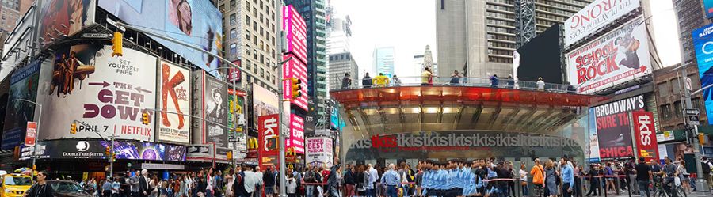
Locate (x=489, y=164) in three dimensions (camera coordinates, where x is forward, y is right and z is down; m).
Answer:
(18.97, 5.13, 2.53)

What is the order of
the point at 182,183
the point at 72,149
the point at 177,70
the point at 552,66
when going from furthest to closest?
the point at 552,66 → the point at 177,70 → the point at 72,149 → the point at 182,183

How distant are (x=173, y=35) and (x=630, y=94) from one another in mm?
54606

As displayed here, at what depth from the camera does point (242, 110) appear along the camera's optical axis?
59.4 meters

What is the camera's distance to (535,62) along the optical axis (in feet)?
247

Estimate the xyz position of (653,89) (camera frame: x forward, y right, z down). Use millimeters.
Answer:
(58906, 35434, -1041)

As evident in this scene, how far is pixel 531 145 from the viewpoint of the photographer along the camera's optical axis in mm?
30422

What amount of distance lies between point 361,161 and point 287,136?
425 inches

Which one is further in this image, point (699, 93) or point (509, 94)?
point (699, 93)

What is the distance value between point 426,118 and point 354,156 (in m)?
5.22

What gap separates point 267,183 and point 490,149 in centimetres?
1491

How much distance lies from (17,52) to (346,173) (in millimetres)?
56083

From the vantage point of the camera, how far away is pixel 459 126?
32.0m

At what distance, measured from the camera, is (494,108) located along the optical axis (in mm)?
31156

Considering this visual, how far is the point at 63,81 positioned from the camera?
42.7 m

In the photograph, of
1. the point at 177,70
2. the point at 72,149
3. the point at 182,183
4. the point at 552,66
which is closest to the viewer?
the point at 182,183

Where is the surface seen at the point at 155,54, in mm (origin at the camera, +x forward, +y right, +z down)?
(47750, -19443, -4218)

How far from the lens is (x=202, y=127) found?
51219 millimetres

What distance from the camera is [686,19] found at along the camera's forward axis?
7012 centimetres

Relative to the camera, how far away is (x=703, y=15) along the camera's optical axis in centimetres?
6575

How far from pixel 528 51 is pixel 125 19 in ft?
192

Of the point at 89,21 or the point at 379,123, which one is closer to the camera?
the point at 379,123

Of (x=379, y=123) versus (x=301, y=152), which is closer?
(x=379, y=123)
